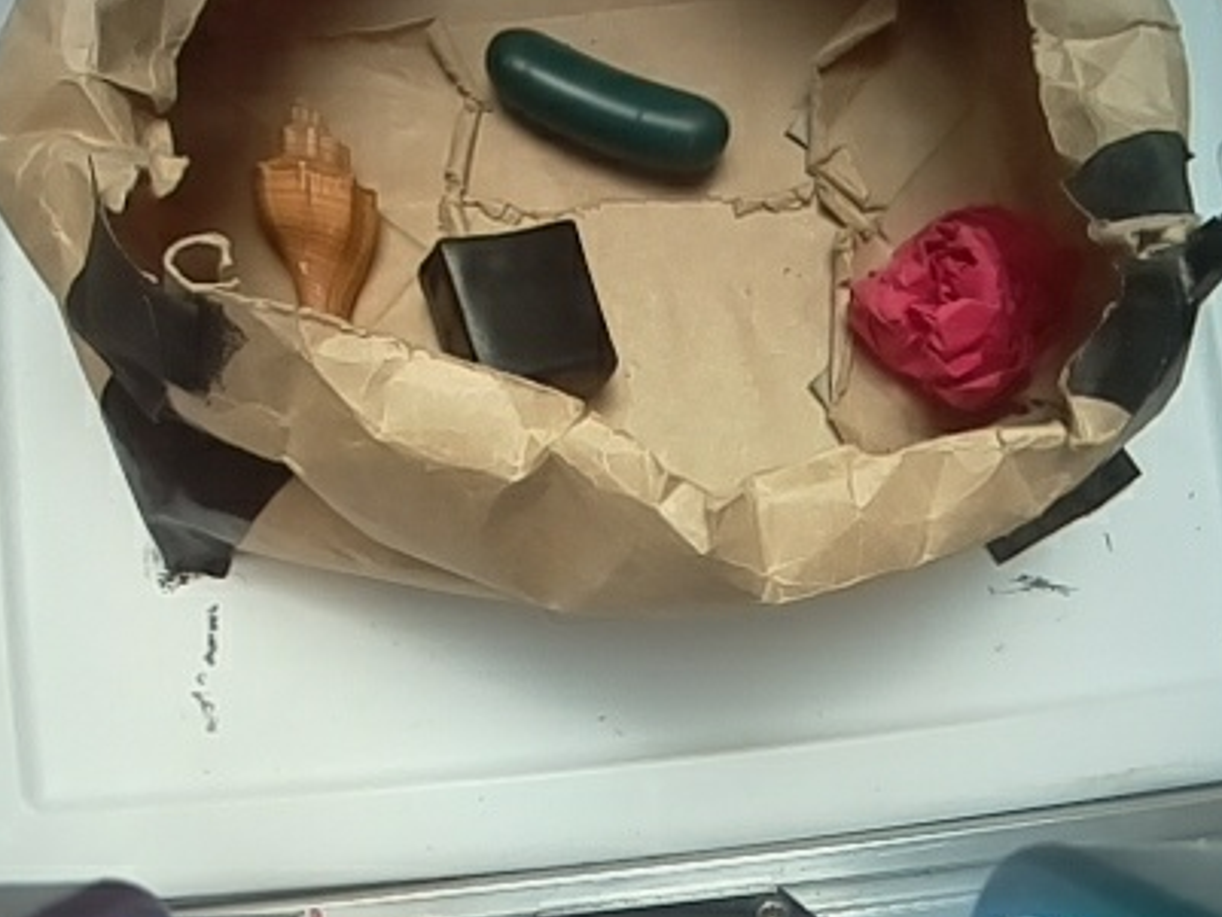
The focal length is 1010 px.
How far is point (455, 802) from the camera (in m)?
0.312
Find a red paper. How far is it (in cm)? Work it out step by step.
Position in the image: (958, 315)
Edge pixels: (908, 379), (1022, 214)
Size in pixels = √((1022 − 908)² + (379 − 214)²) = 201 px
Real size ≈ 5.8 cm
Depth = focal length × real size ÷ size in pixels = 1010 × 5.8 ÷ 201 = 29.1 cm
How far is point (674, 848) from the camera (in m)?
0.312
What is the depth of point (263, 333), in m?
0.204
